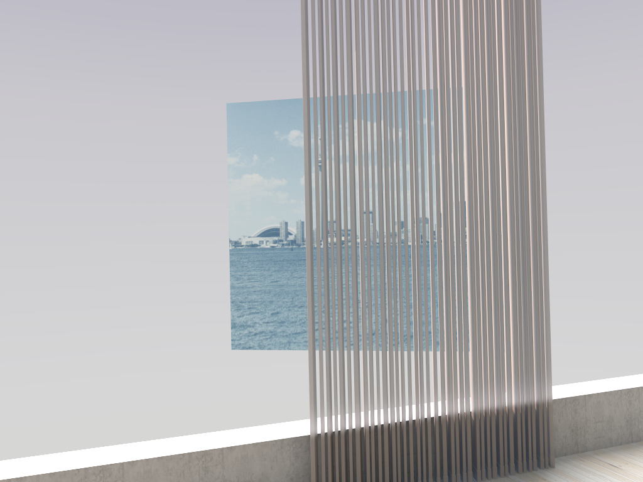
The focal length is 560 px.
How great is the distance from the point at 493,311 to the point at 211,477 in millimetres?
1290

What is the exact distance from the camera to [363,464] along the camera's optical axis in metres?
2.17

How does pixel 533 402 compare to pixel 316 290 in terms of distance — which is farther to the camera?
pixel 316 290

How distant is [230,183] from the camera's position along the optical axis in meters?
33.2

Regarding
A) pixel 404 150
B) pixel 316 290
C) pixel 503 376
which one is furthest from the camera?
pixel 316 290

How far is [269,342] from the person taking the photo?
32.7m

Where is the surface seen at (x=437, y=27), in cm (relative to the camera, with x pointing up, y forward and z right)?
(87, 227, 48)

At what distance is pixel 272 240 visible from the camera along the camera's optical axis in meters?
32.7

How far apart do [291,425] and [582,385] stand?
4.87ft

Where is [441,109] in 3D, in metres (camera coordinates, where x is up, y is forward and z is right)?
(0.53, 2.24, 0.48)

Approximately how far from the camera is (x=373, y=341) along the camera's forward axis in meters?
31.7

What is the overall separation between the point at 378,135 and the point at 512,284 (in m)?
0.86

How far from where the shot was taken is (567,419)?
8.27ft

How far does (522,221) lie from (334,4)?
3.84ft

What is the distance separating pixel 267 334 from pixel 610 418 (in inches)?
1213

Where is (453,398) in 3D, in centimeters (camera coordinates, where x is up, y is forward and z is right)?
(-64, 227, 54)

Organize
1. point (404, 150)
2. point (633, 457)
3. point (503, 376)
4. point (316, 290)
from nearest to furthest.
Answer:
point (404, 150)
point (503, 376)
point (633, 457)
point (316, 290)

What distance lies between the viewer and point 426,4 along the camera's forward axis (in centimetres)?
222

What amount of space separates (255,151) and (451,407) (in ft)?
104

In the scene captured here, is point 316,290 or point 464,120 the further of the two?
point 316,290

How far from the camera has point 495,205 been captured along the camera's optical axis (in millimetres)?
2309

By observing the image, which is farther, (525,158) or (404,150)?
(525,158)

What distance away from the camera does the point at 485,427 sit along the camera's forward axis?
230 cm
